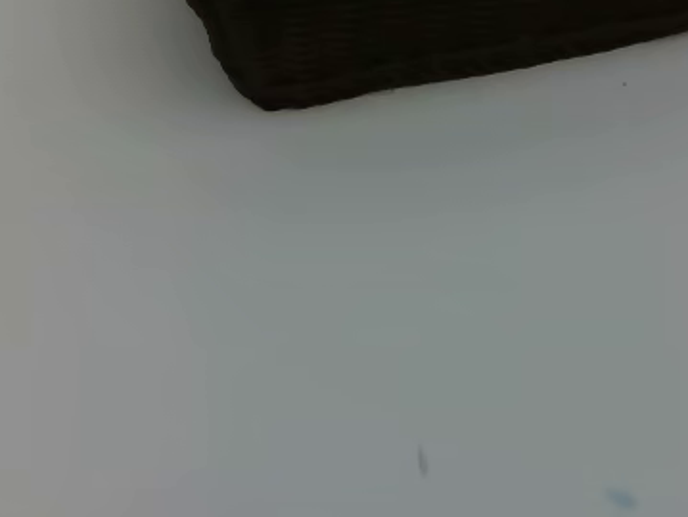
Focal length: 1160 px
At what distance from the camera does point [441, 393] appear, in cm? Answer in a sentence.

The distance between the lens and point [441, 393] is 40.2cm.

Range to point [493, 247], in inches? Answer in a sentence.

The estimated depth of point [493, 247] from the camera is 17.8in.

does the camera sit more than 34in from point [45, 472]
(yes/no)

No.

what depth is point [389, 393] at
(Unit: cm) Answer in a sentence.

From the lens, point [389, 393] is about 40.4cm away.

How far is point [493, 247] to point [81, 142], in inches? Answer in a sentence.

Measured in 3D, the distance from point [493, 247] to point [81, 142] is 7.4in.

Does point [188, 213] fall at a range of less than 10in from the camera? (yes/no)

No.

